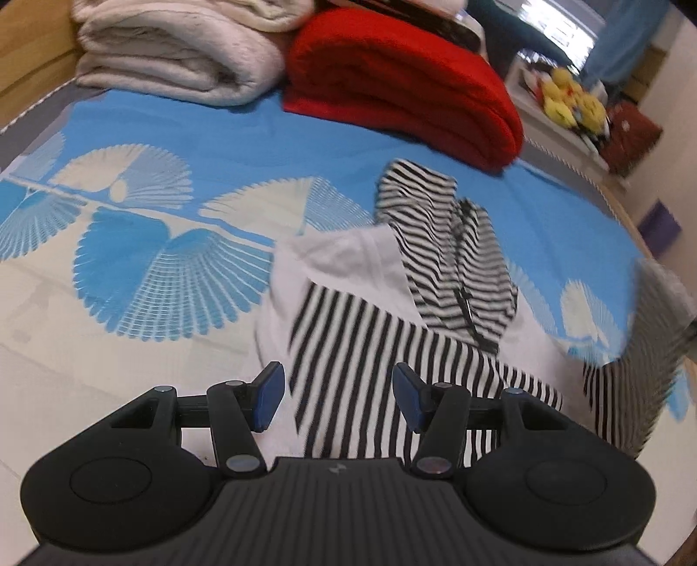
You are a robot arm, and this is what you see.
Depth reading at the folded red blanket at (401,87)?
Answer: about 0.557 metres
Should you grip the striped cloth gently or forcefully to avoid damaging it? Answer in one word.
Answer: Gently
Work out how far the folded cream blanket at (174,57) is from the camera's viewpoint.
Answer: about 0.488 metres
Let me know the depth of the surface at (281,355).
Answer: about 0.309 metres
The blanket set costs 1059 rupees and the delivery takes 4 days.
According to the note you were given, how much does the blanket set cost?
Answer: 1059 rupees
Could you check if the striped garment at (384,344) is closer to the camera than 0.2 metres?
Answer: nope
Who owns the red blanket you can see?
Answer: Can't tell from the photo.
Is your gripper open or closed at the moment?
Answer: Your gripper is open.
